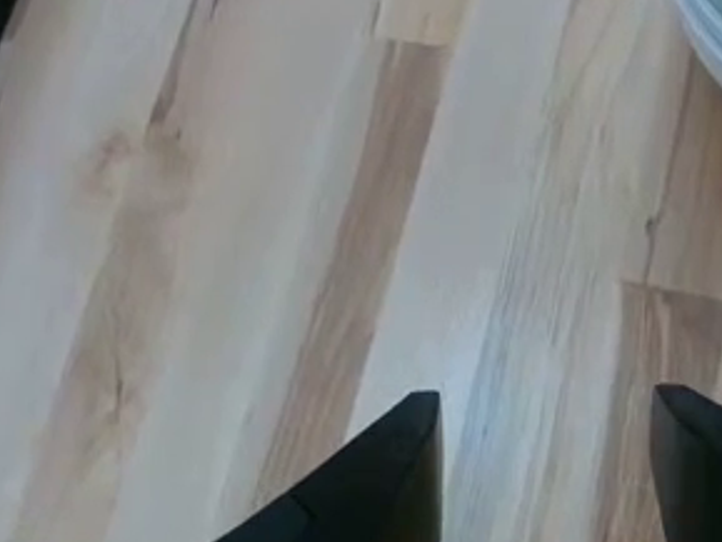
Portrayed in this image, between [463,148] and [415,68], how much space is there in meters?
0.043

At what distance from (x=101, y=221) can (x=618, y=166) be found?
0.227m

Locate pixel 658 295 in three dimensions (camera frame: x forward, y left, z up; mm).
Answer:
(293, -112, -9)

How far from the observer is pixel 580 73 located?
32.3 cm

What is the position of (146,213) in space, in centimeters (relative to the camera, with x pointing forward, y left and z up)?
(37.2, 9.3, 2.5)

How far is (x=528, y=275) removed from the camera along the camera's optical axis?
311 mm

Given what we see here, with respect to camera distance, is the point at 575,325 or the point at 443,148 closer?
the point at 575,325

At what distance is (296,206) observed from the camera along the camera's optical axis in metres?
0.350

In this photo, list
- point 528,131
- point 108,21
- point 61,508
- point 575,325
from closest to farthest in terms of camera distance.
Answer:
point 575,325 < point 528,131 < point 61,508 < point 108,21

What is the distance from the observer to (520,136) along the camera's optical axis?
1.067 feet

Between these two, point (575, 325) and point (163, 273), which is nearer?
point (575, 325)

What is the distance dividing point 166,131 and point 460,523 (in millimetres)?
215

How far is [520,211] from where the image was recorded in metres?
0.318

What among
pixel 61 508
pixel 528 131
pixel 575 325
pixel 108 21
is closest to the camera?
pixel 575 325

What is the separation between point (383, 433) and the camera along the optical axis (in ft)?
0.295

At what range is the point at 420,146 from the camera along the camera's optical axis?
33.8 cm

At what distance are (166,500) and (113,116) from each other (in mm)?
175

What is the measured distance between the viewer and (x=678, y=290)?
0.291m

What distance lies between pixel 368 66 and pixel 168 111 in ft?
0.312

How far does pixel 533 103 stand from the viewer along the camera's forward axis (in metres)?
0.327

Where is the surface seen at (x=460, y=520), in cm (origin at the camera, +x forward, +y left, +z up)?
(29.8, -3.8, -9.3)

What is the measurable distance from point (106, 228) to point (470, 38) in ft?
0.593

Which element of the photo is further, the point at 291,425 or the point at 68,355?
the point at 68,355
